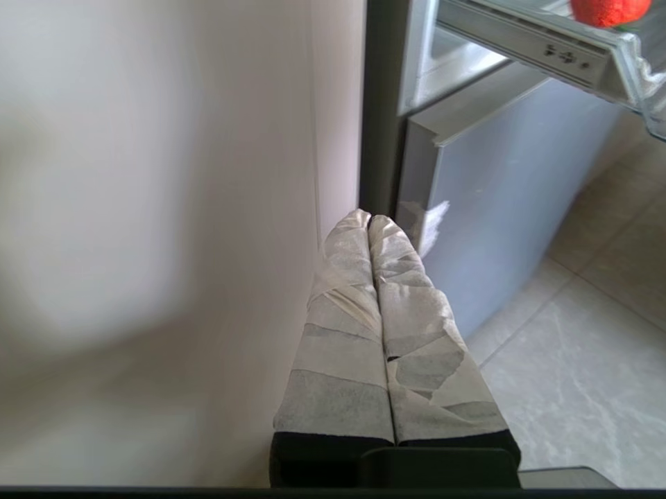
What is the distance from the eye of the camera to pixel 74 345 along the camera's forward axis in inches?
17.15

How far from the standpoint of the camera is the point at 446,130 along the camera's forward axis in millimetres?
485

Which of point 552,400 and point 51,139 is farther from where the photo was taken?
point 552,400

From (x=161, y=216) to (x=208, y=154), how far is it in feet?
0.224

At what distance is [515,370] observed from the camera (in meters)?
1.120

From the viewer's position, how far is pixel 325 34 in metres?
0.360

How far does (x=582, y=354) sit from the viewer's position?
1.146 metres

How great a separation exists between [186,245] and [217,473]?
0.614 metres

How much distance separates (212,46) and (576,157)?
76.1 centimetres

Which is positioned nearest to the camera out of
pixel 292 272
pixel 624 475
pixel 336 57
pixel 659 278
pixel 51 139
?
pixel 51 139

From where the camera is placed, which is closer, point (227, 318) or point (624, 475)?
point (227, 318)

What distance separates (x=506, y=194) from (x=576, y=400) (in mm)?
665

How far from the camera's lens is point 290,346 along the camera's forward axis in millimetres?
609

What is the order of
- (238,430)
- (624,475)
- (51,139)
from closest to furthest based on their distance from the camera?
(51,139), (238,430), (624,475)

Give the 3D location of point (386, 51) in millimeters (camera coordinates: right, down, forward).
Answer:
(52, -198, 453)

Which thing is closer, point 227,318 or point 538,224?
point 227,318

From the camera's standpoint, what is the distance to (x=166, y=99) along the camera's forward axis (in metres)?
0.302

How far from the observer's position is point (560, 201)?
0.954 meters

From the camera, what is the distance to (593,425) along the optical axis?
103.6cm

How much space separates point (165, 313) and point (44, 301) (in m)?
0.110

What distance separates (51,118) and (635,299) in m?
1.419

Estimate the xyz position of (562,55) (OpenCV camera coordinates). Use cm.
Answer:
(20.6, -17.4, 40.7)

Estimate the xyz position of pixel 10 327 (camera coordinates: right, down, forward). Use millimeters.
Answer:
(-283, 68, 387)
